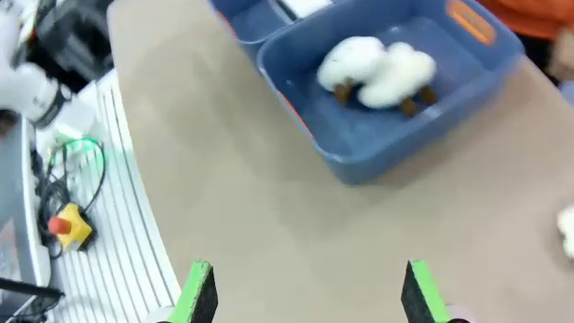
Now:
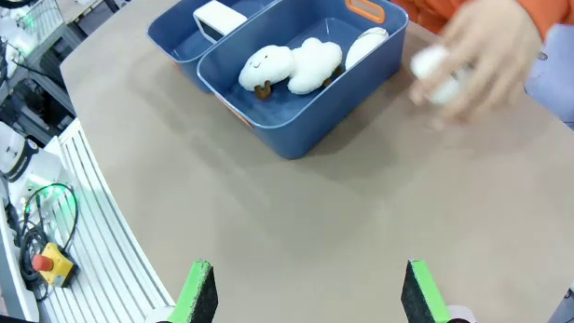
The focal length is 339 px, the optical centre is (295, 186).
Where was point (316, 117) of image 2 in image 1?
[396, 151]
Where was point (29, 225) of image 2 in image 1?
[51, 179]
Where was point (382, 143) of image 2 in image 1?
[460, 191]
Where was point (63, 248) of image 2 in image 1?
[84, 209]
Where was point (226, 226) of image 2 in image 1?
[266, 248]
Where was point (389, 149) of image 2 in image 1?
[466, 200]
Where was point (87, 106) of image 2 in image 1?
[128, 63]
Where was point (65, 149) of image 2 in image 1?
[102, 100]
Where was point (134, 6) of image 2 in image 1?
out of view
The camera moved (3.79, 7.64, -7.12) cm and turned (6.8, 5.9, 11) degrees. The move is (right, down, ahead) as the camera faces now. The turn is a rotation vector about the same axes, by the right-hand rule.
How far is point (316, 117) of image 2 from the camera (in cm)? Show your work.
Match in image 1: (396, 151)
Lens distortion: small
Without the rotation = (396, 151) rotated by (-6.8, -5.9, -11) degrees = (354, 177)
Disparity in y = 177 − 117 = 60 px
Pixels from centre = 177 − 186 = -9 px
Depth = (focal length × move down − pixels from centre × move ahead) / disparity = (339 × 7.64 − (-9) × (-7.12)) / 60 = (2589.96 − 64.08) / 60 = 2525.88 / 60 = 42.1 cm
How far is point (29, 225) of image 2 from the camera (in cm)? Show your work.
Match in image 1: (51, 179)
Lens distortion: too large to triangulate
Estimated depth ≈ 71.6 cm
